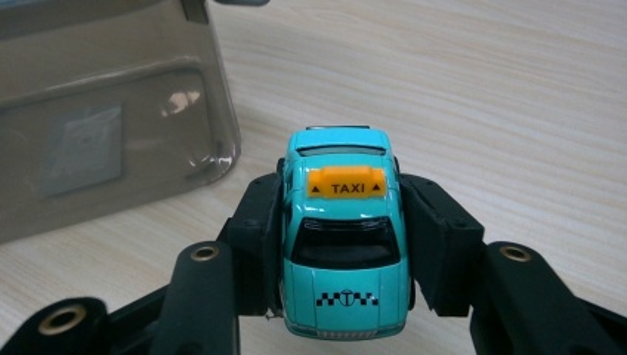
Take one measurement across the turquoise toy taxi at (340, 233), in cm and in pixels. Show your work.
True size: about 3.2 cm
Endpoints: (282, 234), (403, 232)
Apparent size = sqrt((403 - 282)^2 + (234 - 232)^2) = 121 px
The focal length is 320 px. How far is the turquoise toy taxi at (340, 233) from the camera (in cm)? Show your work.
Distance = focal length * true size / apparent size = 320 * 3.2 / 121 = 8.5 cm
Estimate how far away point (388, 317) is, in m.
0.08
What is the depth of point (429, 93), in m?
0.23
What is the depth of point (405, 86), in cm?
23.6
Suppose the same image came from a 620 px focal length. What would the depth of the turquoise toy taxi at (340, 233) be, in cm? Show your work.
Distance = focal length * true size / apparent size = 620 * 3.2 / 121 = 16.4 cm
